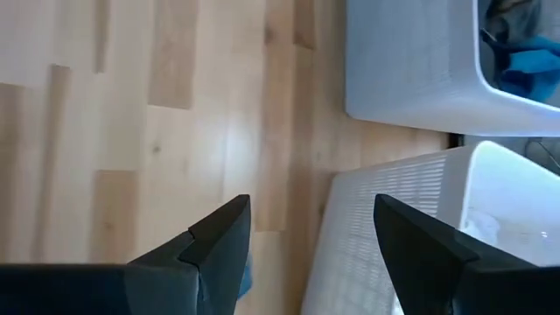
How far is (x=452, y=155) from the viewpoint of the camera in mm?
240

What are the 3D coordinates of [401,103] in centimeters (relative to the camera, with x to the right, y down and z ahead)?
(13.6, -6.4, 32.7)

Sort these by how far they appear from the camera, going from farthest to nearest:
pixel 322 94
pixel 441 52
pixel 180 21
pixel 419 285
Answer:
pixel 322 94 > pixel 180 21 > pixel 441 52 > pixel 419 285

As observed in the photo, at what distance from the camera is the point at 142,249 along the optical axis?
0.30m

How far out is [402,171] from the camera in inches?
11.42

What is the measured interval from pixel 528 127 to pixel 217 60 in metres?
0.41

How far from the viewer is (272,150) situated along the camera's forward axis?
0.38 metres

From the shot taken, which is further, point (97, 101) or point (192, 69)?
point (192, 69)

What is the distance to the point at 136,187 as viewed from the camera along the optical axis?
11.90 inches

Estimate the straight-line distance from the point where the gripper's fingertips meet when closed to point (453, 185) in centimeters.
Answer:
17.3

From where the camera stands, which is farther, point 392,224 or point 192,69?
point 192,69

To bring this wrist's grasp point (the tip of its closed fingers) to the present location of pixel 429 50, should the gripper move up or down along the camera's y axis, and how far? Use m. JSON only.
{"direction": "up", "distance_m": 0.127}

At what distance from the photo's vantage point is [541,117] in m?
0.30

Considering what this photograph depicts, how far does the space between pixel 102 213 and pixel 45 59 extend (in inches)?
6.30

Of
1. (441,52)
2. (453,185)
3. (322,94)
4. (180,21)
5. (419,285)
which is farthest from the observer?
(322,94)

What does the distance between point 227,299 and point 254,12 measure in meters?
0.38

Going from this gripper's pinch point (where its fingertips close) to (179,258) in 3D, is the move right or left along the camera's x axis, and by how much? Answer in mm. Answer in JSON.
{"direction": "left", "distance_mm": 33}

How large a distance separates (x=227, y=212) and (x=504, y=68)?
0.50 m

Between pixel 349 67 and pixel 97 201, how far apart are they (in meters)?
0.37

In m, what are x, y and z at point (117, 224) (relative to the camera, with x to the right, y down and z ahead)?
(-0.173, 0.068, 0.293)

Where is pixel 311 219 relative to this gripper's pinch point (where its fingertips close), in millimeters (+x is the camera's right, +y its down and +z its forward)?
(28, 67, 292)

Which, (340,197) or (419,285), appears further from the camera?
(340,197)

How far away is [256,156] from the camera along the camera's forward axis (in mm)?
368

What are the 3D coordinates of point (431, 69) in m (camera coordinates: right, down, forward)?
(0.146, -0.088, 0.278)

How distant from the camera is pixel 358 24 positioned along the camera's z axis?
1.346 ft

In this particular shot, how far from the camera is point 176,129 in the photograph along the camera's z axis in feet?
1.06

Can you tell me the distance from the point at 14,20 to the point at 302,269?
1.362 feet
